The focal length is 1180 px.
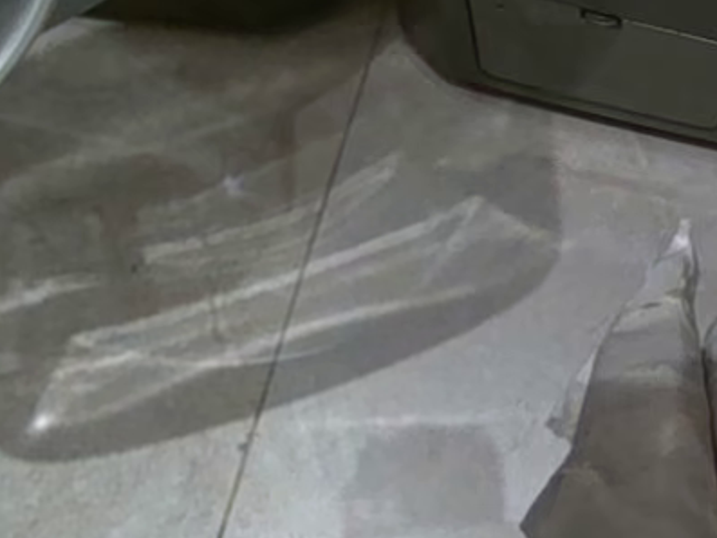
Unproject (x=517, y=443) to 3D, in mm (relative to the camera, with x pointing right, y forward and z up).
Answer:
(101, 741, -111)

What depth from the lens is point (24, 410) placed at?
80.2 cm

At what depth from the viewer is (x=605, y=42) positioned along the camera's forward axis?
68.8 centimetres

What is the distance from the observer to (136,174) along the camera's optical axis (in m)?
0.845

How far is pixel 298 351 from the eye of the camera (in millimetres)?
785

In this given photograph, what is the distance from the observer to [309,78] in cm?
84.7

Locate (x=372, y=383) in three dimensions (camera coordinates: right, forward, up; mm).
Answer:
(10, 770, -75)

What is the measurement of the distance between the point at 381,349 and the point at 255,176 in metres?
0.150

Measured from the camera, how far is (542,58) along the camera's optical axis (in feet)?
2.401

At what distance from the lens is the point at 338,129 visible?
83.2 cm

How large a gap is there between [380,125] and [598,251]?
17.3 centimetres

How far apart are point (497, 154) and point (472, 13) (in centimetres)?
12.4

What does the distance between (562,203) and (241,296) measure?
8.70 inches

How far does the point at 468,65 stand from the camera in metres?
0.778

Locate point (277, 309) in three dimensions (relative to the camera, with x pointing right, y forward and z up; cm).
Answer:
(-5.1, 79.7, -2.8)

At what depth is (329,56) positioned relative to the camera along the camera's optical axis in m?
0.850
